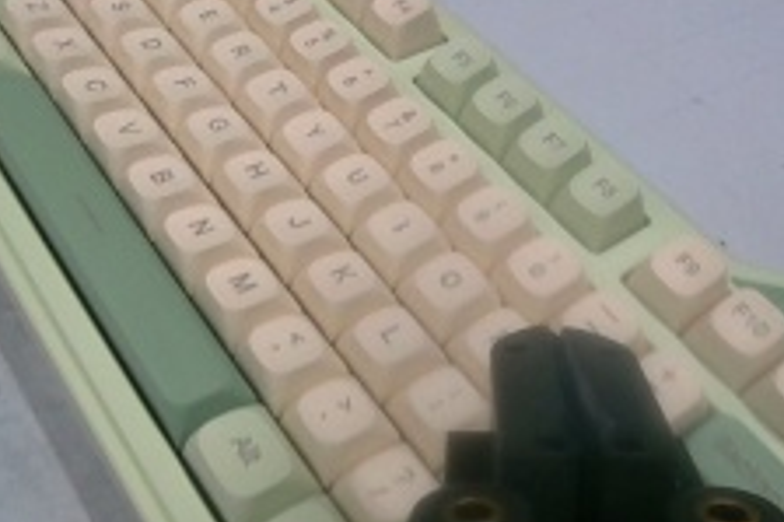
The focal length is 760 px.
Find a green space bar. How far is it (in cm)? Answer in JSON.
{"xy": [176, 362], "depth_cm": 15.0}
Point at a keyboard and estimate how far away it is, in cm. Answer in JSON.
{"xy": [288, 201], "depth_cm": 17.6}
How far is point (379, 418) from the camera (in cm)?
15.0
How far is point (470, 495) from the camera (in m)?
0.074
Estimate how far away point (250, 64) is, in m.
0.200
